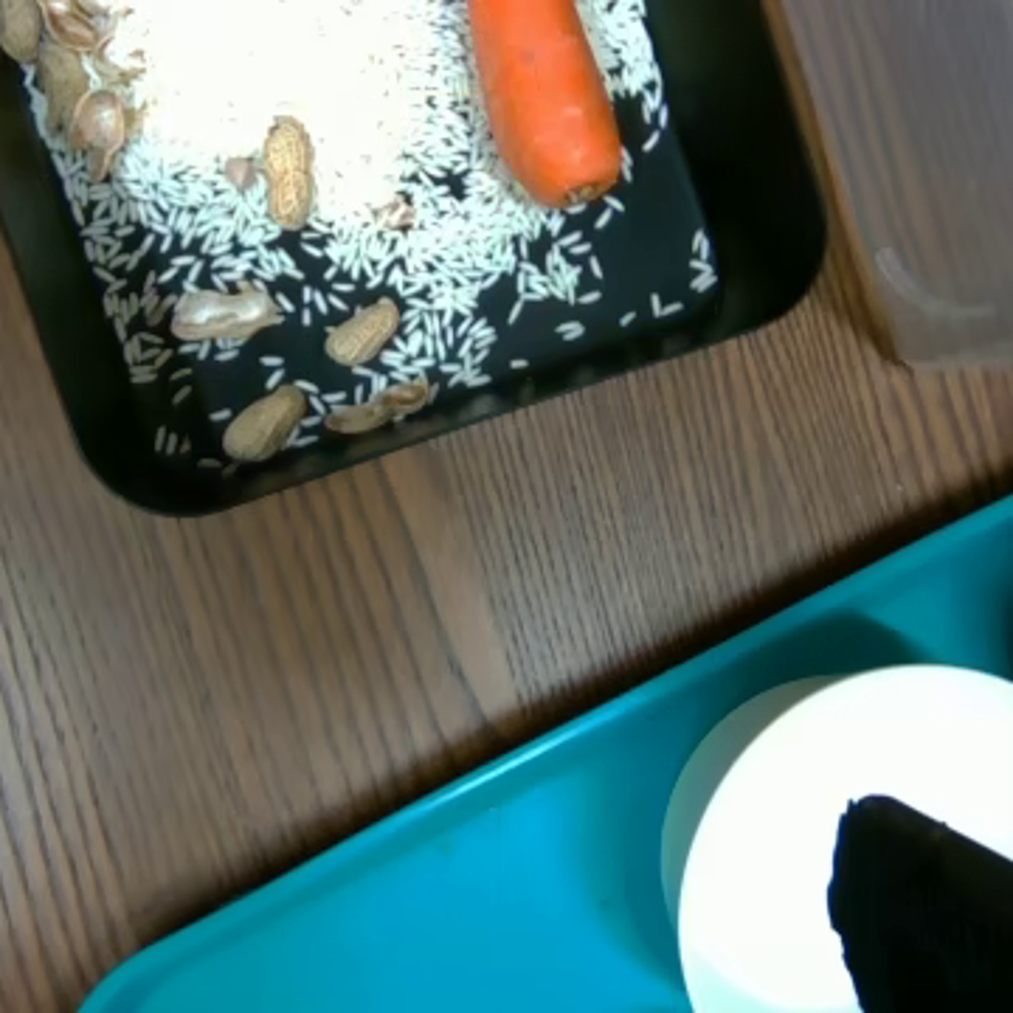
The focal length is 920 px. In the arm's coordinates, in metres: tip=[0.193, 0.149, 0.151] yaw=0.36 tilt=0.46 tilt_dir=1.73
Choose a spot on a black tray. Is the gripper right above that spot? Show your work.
Black tray: at (733, 128)
Going straight down, the gripper lands at: (339, 627)
Error right in the picture ≈ 0.101 m
Error up in the picture ≈ 0.135 m
Picture right, in the arm's axes = (cos(yaw), sin(yaw)) = (cos(0.36), sin(0.36)) = (0.936, 0.352)
Picture up, in the arm's axes = (-sin(yaw), cos(yaw)) = (-0.352, 0.936)
Move = error right × picture right + error up × picture up = 0.101 × (0.936, 0.352) + 0.135 × (-0.352, 0.936) = (0.047, 0.162) m
Target = tip + move = (0.193, 0.149) + (0.047, 0.162) = (0.240, 0.311) m
Length of the move = √(0.047² + 0.162²) = 0.169 m
Lined up (within 0.02 m)? 0.169 ≥ 0.02, so no
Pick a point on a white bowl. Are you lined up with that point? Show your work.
White bowl: at (935, 735)
Going straight down, the gripper lands at: (339, 627)
Error right in the picture ≈ 0.144 m
Error up in the picture ≈ -0.020 m
Picture right, in the arm's axes = (cos(yaw), sin(yaw)) = (cos(0.36), sin(0.36)) = (0.936, 0.352)
Picture up, in the arm's axes = (-sin(yaw), cos(yaw)) = (-0.352, 0.936)
Move = error right × picture right + error up × picture up = 0.144 × (0.936, 0.352) + (-0.020) × (-0.352, 0.936) = (0.142, 0.032) m
Target = tip + move = (0.193, 0.149) + (0.142, 0.032) = (0.335, 0.181) m
Length of the move = √(0.142² + 0.032²) = 0.146 m
Lined up (within 0.02 m)? 0.146 ≥ 0.02, so no
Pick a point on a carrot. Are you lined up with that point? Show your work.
Carrot: at (552, 122)
Going straight down, the gripper lands at: (339, 627)
Error right in the picture ≈ 0.050 m
Error up in the picture ≈ 0.129 m
Picture right, in the arm's axes = (cos(yaw), sin(yaw)) = (cos(0.36), sin(0.36)) = (0.936, 0.352)
Picture up, in the arm's axes = (-sin(yaw), cos(yaw)) = (-0.352, 0.936)
Move = error right × picture right + error up × picture up = 0.050 × (0.936, 0.352) + 0.129 × (-0.352, 0.936) = (0.001, 0.138) m
Target = tip + move = (0.193, 0.149) + (0.001, 0.138) = (0.194, 0.287) m
Length of the move = √(0.001² + 0.138²) = 0.138 m
Lined up (within 0.02 m)? 0.138 ≥ 0.02, so no
